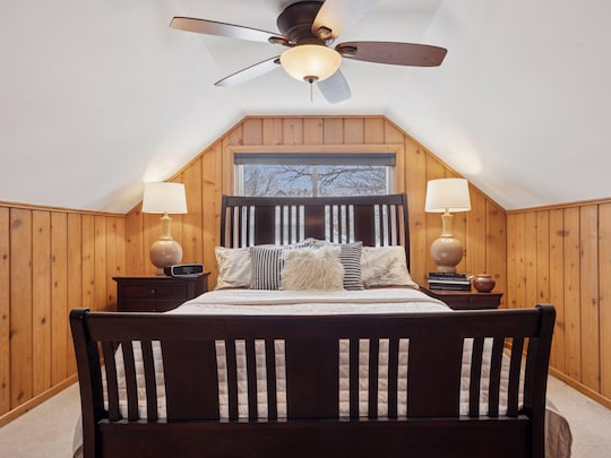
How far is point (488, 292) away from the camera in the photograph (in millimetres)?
3099

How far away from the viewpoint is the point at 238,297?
2.40 m

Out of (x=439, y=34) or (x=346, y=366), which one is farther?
(x=439, y=34)

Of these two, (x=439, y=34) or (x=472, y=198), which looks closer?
(x=439, y=34)

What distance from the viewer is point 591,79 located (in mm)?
1838

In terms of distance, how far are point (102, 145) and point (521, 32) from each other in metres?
2.73

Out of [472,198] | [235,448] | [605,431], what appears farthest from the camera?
[472,198]

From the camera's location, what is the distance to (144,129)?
297 cm

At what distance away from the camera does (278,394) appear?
1.44 metres

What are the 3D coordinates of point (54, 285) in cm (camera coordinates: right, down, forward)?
(-191, 43, 292)

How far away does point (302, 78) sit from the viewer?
1985 mm

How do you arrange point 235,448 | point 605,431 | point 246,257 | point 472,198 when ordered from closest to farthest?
point 235,448 → point 605,431 → point 246,257 → point 472,198

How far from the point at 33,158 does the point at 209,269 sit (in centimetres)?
190

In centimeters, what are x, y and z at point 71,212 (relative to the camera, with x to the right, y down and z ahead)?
(-190, -14, 311)

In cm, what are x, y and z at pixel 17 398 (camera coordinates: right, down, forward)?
(-188, 111, 251)

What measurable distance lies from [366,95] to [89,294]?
10.0 ft

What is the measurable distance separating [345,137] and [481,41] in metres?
1.88

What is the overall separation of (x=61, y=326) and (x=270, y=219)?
1884 millimetres

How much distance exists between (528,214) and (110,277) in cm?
399

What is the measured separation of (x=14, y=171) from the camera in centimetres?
227

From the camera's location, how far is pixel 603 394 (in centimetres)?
254

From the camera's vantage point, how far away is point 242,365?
1526 millimetres

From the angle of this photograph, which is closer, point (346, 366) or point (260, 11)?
point (346, 366)
